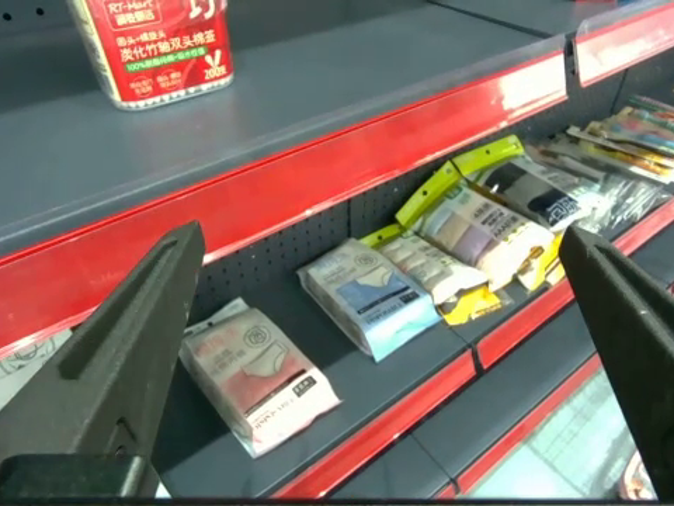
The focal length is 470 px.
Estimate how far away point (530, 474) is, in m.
1.055
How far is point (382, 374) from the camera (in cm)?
64.9
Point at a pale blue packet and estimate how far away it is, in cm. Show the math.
Pixel: (374, 301)
Opposite edges: (338, 326), (397, 267)
Size in pixels = √((397 − 338)² + (326 − 267)²) = 83 px
True size ≈ 13.1 cm
Depth = focal length × true size / size in pixels = 470 × 13.1 / 83 = 74.2 cm
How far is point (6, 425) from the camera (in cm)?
7.3
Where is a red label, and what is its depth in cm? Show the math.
Pixel: (162, 35)
Opposite edges: (104, 51), (227, 38)
Size in pixels = √((227 − 104)² + (51 − 38)²) = 124 px
True size ≈ 7.5 cm
Depth = focal length × true size / size in pixels = 470 × 7.5 / 124 = 28.4 cm
